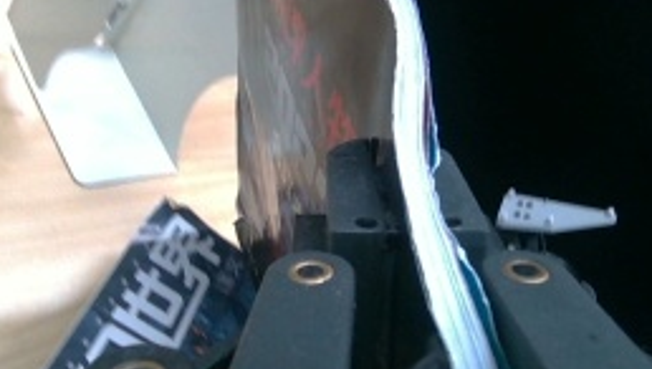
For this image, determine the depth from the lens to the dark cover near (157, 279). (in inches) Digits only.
12.6
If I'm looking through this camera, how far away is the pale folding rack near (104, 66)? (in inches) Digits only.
17.9
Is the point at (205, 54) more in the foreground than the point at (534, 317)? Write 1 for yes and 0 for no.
0
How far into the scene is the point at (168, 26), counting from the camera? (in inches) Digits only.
16.9
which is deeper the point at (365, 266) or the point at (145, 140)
point at (145, 140)
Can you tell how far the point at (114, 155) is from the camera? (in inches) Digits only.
16.2
